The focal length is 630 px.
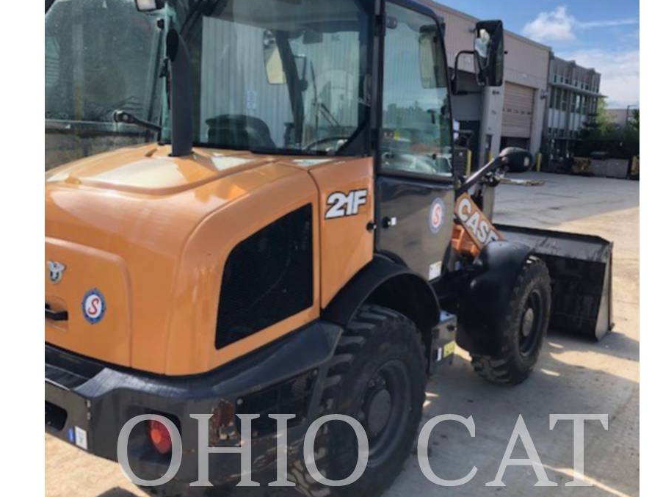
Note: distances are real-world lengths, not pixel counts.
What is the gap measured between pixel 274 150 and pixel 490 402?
93.5 inches

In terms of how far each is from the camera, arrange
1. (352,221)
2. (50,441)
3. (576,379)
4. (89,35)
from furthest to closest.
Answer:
1. (89,35)
2. (576,379)
3. (50,441)
4. (352,221)

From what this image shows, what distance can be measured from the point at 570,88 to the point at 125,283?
35.6m

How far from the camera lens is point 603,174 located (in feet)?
105

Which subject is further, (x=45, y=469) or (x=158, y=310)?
(x=45, y=469)

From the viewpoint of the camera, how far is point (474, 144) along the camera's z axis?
74.0ft

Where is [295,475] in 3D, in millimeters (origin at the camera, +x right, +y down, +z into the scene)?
(-151, 954, 2667)

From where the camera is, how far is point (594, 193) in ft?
71.8

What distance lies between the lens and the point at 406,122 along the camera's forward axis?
328 centimetres

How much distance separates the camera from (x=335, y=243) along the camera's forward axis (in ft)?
8.95

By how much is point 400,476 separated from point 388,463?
0.31 meters

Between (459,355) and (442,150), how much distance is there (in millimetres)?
2065

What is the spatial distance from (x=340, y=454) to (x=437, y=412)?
1.49 metres

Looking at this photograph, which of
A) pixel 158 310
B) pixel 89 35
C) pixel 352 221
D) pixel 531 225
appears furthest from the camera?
pixel 531 225

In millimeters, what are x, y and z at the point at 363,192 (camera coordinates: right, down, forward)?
(148, -256, 2893)

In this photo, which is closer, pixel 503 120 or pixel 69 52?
pixel 69 52

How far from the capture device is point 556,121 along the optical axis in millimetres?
33896

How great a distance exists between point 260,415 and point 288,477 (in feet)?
1.81

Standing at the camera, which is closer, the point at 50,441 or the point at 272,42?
the point at 272,42

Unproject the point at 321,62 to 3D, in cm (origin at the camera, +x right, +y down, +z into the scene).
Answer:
(-5, -86, 293)

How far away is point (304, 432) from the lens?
2.50 meters

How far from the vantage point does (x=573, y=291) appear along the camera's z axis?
17.8ft

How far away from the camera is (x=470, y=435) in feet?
12.3
